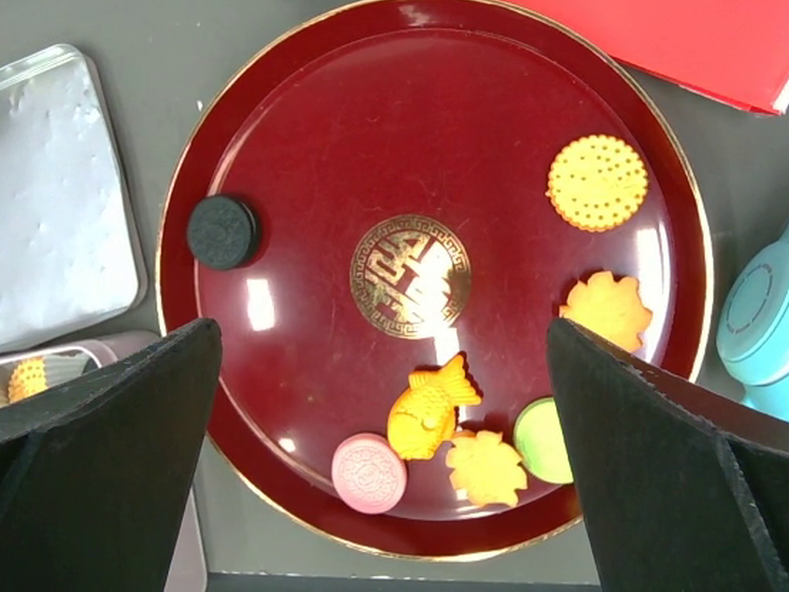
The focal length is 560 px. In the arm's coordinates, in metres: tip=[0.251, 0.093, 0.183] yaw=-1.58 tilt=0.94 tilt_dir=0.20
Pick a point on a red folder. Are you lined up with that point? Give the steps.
Red folder: pixel (721, 0)
Spot straight below the gripper: (467, 302)
Offset right in the picture ≈ 0.121 m
Offset up in the picture ≈ 0.141 m
Picture right, in the arm's axes = (cos(yaw), sin(yaw)) = (cos(-1.58), sin(-1.58)) = (-0.009, -1.000)
Picture up, in the arm's axes = (-sin(yaw), cos(yaw)) = (1.000, -0.009)
Move = offset right * picture right + offset up * picture up = 0.121 * (-0.009, -1.000) + 0.141 * (1.000, -0.009) = (0.140, -0.122) m
New position = tip + move = (0.251, 0.093) + (0.140, -0.122) = (0.391, -0.029) m
Distance to move = sqrt(0.140^2 + (-0.122)^2) = 0.186 m
Lined up (within 0.02 m)? 0.186 >= 0.02, so no
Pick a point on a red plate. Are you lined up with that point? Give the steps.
Red plate: pixel (423, 107)
Spot straight below the gripper: (467, 302)
Offset right in the picture ≈ -0.024 m
Offset up in the picture ≈ 0.109 m
Picture right, in the arm's axes = (cos(yaw), sin(yaw)) = (cos(-1.58), sin(-1.58)) = (-0.009, -1.000)
Picture up, in the arm's axes = (-sin(yaw), cos(yaw)) = (1.000, -0.009)
Move = offset right * picture right + offset up * picture up = -0.024 * (-0.009, -1.000) + 0.109 * (1.000, -0.009) = (0.109, 0.023) m
New position = tip + move = (0.251, 0.093) + (0.109, 0.023) = (0.360, 0.116) m
Distance to move = sqrt(0.109^2 + 0.023^2) = 0.111 m
Lined up (within 0.02 m)? 0.111 >= 0.02, so no
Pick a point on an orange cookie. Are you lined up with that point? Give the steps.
Orange cookie: pixel (598, 177)
Spot straight below the gripper: (467, 302)
Offset right in the picture ≈ 0.067 m
Offset up in the picture ≈ 0.064 m
Picture right, in the arm's axes = (cos(yaw), sin(yaw)) = (cos(-1.58), sin(-1.58)) = (-0.009, -1.000)
Picture up, in the arm's axes = (-sin(yaw), cos(yaw)) = (1.000, -0.009)
Move = offset right * picture right + offset up * picture up = 0.067 * (-0.009, -1.000) + 0.064 * (1.000, -0.009) = (0.063, -0.068) m
New position = tip + move = (0.251, 0.093) + (0.063, -0.068) = (0.314, 0.025) m
Distance to move = sqrt(0.063^2 + (-0.068)^2) = 0.093 m
Lined up (within 0.02 m)? 0.093 >= 0.02, so no
